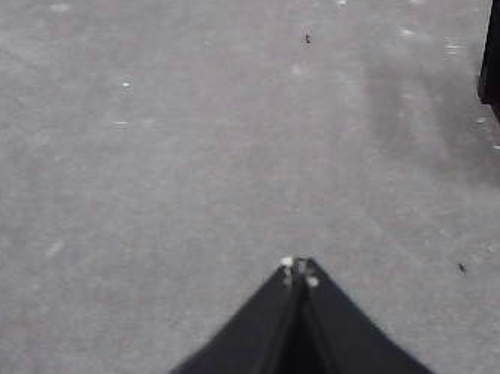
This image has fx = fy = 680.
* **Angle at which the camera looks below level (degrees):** 36
